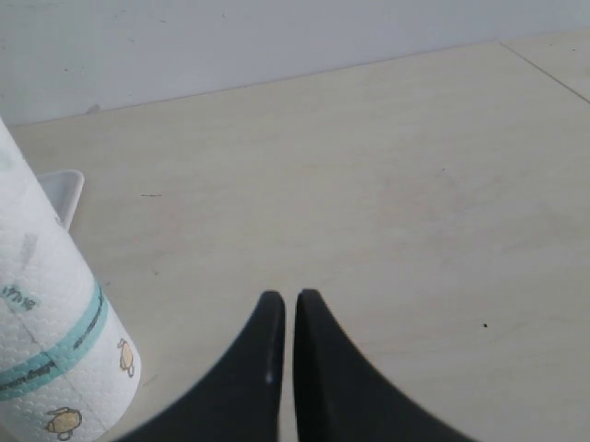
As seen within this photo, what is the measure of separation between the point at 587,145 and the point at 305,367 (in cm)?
44.7

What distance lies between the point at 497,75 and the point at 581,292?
0.357 metres

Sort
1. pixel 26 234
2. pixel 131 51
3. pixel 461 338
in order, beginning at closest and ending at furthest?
pixel 26 234, pixel 461 338, pixel 131 51

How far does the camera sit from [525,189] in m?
0.393

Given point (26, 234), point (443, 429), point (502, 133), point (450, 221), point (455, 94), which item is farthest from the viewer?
point (455, 94)

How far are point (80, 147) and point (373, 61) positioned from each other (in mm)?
417

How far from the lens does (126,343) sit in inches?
11.45

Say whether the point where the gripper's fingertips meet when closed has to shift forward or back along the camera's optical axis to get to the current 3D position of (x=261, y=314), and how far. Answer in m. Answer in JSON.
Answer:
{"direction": "back", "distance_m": 0.019}

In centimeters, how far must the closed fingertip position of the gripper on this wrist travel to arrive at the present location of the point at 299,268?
23.7

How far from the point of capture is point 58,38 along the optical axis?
58.7 centimetres

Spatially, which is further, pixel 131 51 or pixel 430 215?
pixel 131 51

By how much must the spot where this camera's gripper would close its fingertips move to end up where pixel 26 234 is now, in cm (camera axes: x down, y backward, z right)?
(-1.7, -9.0, -12.2)

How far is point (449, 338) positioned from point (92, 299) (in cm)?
21.6

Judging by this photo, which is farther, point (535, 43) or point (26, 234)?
point (535, 43)

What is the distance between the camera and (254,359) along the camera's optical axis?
82 millimetres

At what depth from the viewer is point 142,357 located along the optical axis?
0.311 meters

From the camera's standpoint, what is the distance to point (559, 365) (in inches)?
10.44

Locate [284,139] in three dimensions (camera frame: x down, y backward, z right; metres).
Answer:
(-0.072, -0.524, -0.011)

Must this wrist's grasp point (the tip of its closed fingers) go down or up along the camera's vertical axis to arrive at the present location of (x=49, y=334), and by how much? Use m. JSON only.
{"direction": "down", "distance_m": 0.035}

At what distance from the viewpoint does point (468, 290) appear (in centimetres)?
31.6

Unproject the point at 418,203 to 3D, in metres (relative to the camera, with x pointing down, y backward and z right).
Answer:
(0.002, -0.398, 0.109)

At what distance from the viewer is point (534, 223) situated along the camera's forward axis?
1.180 feet

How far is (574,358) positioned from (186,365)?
0.778ft

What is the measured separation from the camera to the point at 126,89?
64.0cm

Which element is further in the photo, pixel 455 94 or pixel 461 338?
pixel 455 94

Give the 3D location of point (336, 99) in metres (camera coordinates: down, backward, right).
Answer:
(-0.132, -0.588, 0.056)

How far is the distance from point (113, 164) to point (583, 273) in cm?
47.2
